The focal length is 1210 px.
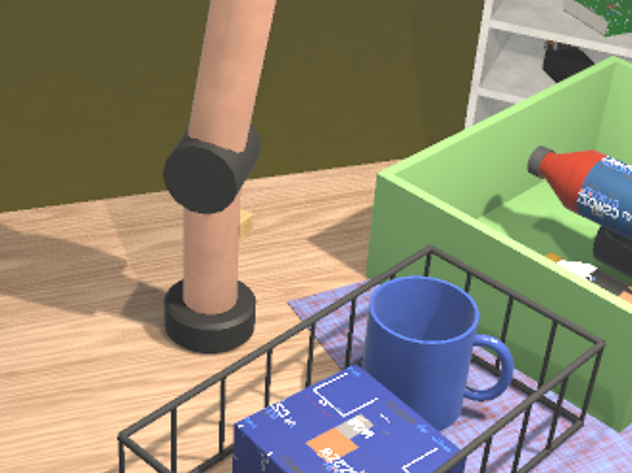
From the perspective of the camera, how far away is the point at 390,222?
3.785 feet

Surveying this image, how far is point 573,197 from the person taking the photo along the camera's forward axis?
1157 mm

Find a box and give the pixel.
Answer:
(342, 464)

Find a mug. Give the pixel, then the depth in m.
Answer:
(421, 362), 0.979 m

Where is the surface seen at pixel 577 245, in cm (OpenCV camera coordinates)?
(27.4, 0.9, 127.6)

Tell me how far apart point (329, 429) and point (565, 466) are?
8.38 inches

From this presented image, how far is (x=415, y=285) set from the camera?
1.045 metres

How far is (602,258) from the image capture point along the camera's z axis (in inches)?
48.11

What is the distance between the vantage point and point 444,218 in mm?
1100

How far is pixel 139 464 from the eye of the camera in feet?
3.204

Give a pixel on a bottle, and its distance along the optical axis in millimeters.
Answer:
(627, 200), 1120 millimeters

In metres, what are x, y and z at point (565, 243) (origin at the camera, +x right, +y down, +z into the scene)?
(0.263, 0.007, 1.278)

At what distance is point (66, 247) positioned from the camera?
122.0 cm

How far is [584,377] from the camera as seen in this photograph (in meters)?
1.050
